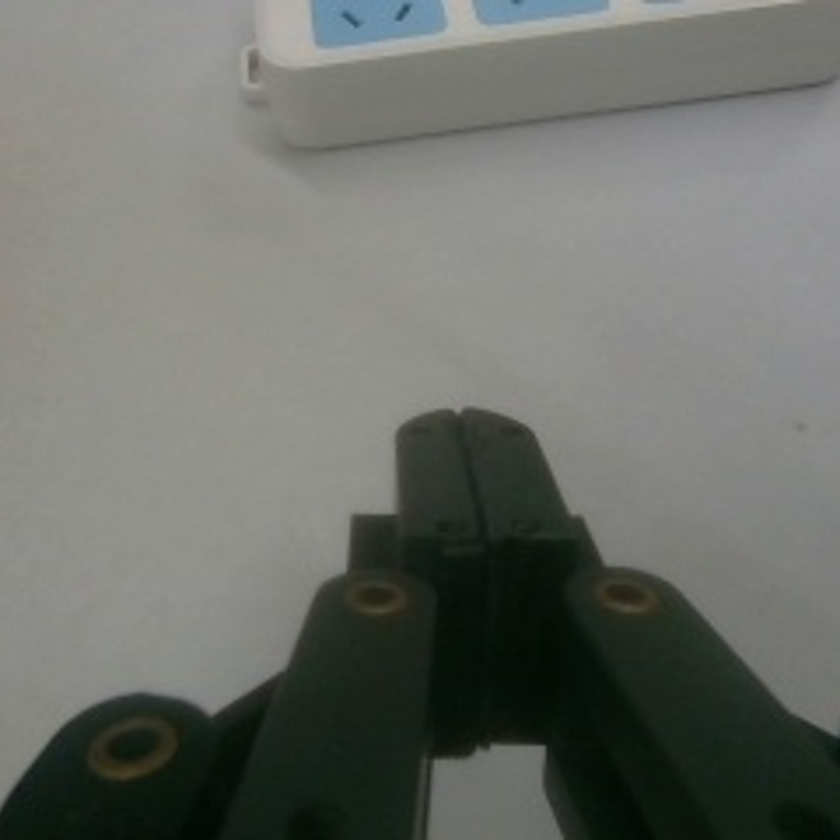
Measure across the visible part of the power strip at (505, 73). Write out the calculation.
Actual span ≈ 17.2 cm
Opposite edges: (243, 73), (838, 73)
Span in the image = 838 - 243 = 595 px
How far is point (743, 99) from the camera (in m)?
0.215
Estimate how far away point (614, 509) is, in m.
0.161
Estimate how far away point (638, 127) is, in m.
0.212
